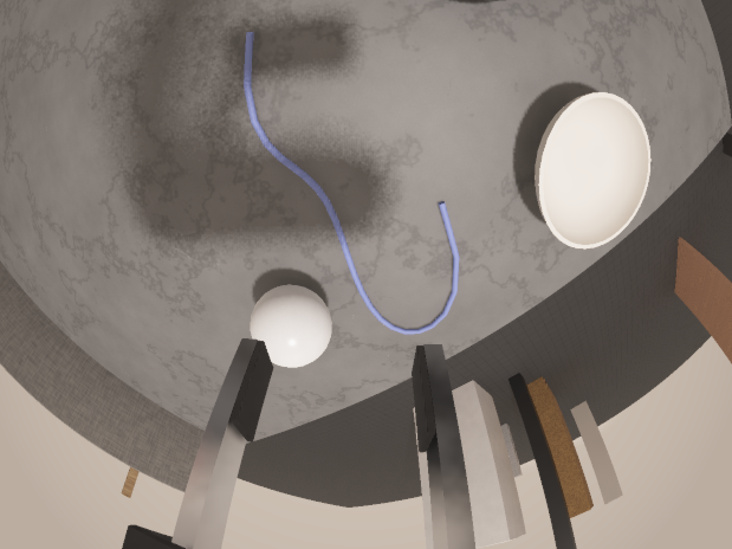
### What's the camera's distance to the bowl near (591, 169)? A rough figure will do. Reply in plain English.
It's 146 millimeters away.

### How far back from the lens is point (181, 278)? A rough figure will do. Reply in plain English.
About 202 millimeters.

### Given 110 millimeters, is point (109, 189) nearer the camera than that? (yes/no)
no

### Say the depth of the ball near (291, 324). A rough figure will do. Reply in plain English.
The ball near (291, 324) sits about 163 millimeters away.

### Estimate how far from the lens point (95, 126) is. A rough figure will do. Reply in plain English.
Point (95, 126) sits about 123 millimeters away.

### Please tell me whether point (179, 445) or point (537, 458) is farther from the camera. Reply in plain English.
It's point (537, 458).

